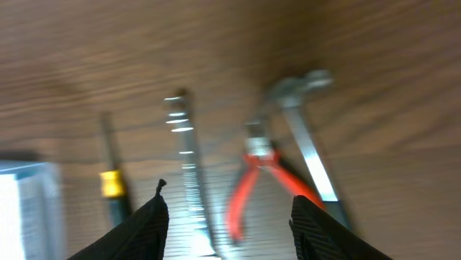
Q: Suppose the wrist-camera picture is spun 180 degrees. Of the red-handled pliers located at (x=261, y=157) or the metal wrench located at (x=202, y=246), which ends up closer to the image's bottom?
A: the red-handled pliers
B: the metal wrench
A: A: the red-handled pliers
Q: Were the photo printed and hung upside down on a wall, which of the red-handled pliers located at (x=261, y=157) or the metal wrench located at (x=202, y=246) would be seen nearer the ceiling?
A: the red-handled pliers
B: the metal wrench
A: B: the metal wrench
